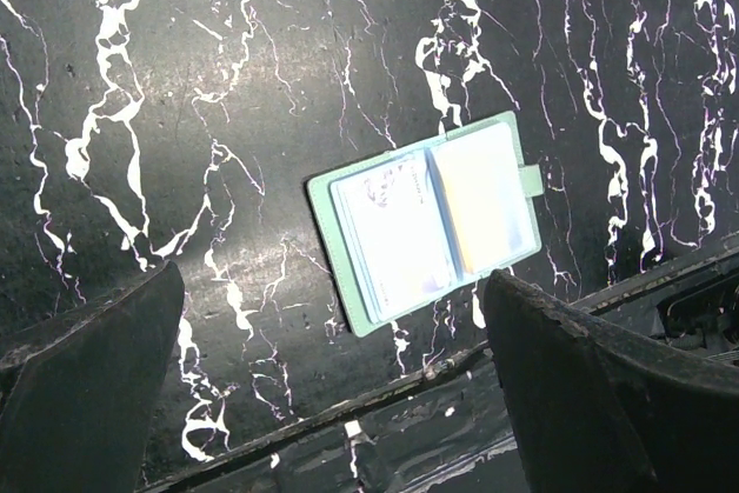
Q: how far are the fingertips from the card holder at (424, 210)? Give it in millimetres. 186 millimetres
